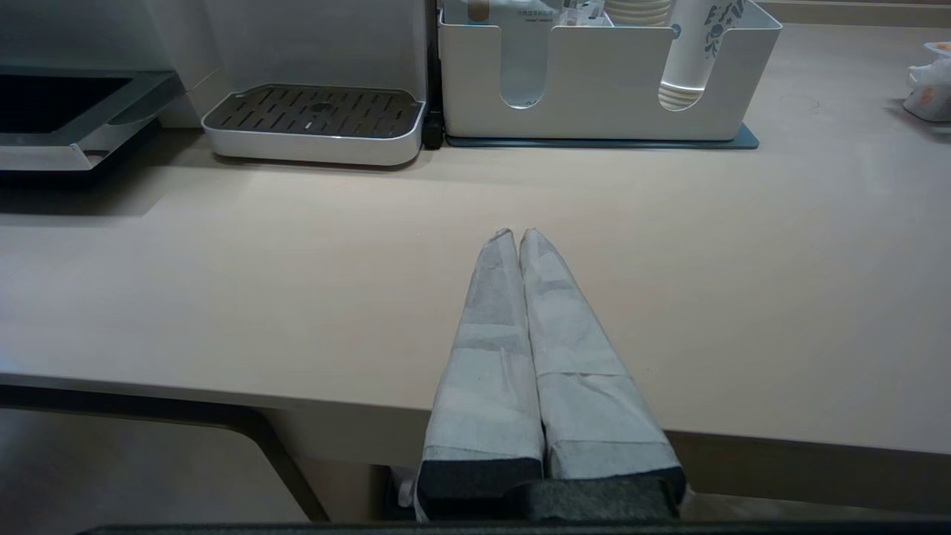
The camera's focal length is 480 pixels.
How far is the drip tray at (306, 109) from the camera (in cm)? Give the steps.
Real size ~ 18.4 cm
Endpoints: (218, 105), (416, 116)
Size in pixels = sqrt((416 - 218)**2 + (116 - 105)**2) = 198 px
Distance from the camera = focal length * real size / size in pixels = 480 * 18.4 / 198 = 44.6 cm
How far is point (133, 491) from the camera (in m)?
0.383
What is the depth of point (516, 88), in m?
0.425
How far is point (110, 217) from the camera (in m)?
0.373
